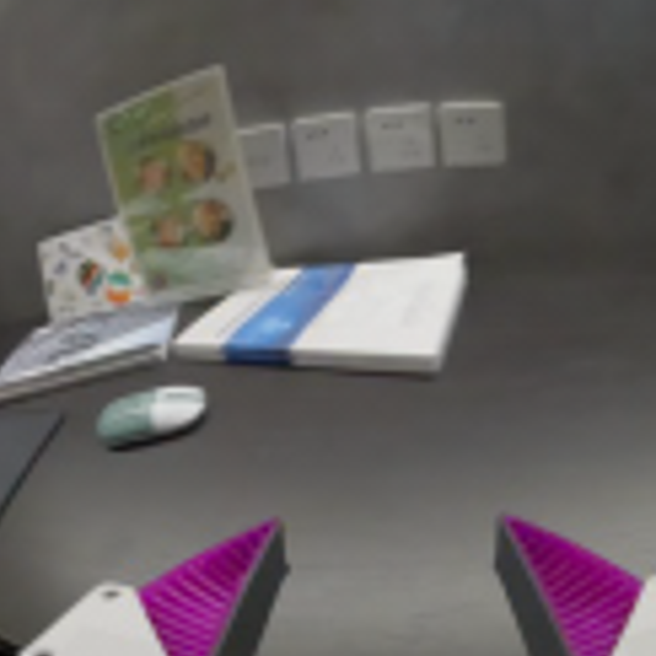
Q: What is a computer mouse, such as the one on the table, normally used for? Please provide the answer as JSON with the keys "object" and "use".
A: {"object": "computer mouse", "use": "moving the pointer and selecting items on a computer"}
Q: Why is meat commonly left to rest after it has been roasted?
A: Resting allows the meat to retain more of its juices when it is carved.
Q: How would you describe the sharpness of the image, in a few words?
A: Blurry and low in detail.
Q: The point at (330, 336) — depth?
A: 47 cm
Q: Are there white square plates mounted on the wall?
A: Yes, a row of white square plates is mounted on the wall.
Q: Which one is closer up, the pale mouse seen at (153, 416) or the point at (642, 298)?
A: The pale mouse seen at (153, 416)
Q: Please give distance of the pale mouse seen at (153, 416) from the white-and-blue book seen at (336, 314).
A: 23 cm
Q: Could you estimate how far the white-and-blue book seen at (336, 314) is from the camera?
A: 52 cm
